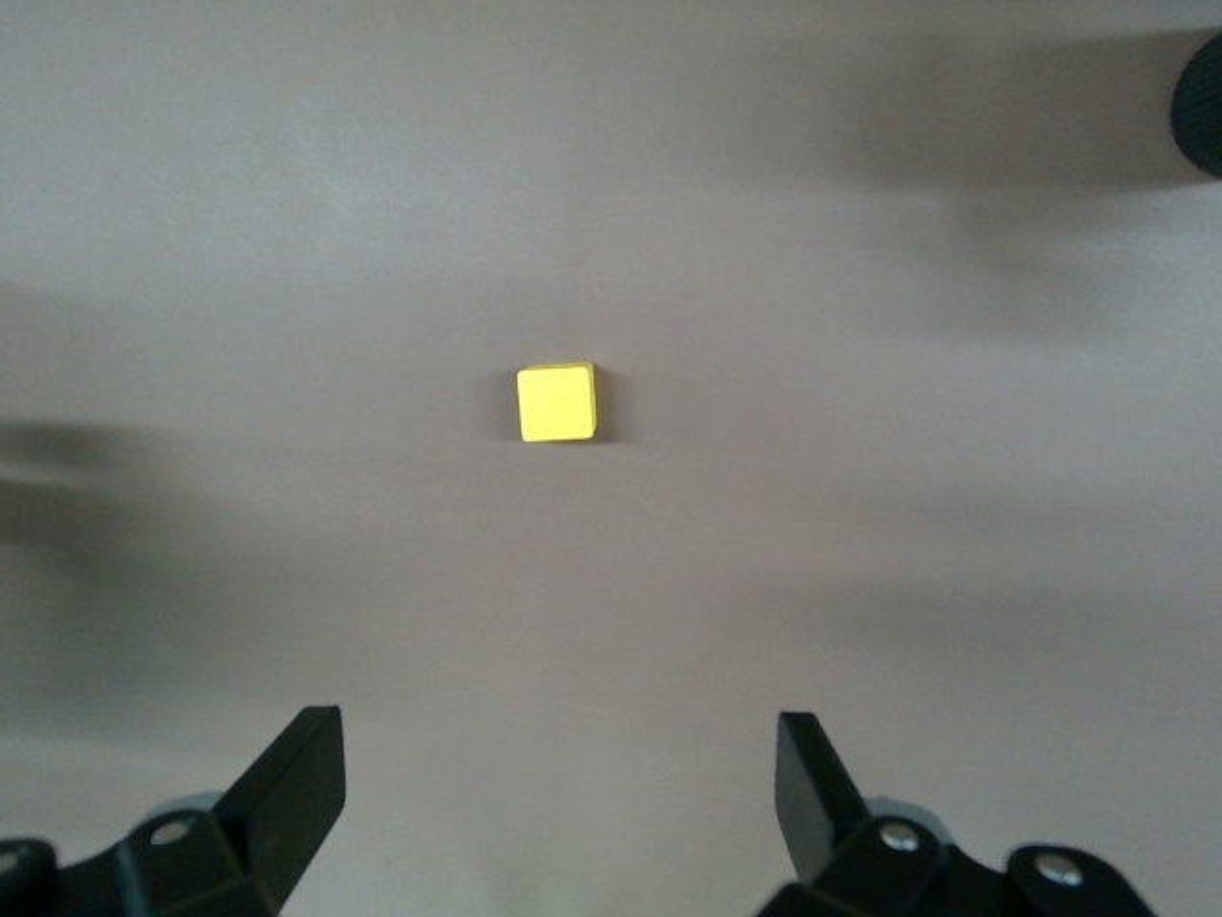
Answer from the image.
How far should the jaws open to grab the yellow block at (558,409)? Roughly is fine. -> 51 mm
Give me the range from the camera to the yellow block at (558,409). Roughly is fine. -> 511 mm
